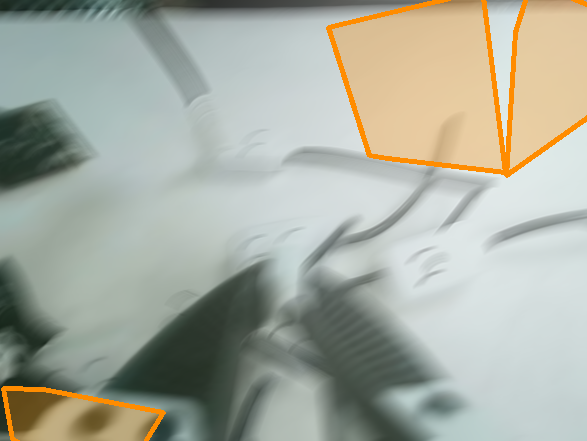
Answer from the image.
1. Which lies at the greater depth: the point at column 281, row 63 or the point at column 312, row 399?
The point at column 281, row 63
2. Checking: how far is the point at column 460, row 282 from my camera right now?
Roughly 21 centimetres
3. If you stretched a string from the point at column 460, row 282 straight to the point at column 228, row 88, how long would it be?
Roughly 23 centimetres
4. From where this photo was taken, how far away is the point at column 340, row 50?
Roughly 33 centimetres
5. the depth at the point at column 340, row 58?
Roughly 33 centimetres
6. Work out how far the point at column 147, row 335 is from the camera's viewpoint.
Roughly 24 centimetres
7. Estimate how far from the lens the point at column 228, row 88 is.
Roughly 33 centimetres
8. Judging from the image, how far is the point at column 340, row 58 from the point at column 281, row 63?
Roughly 5 centimetres
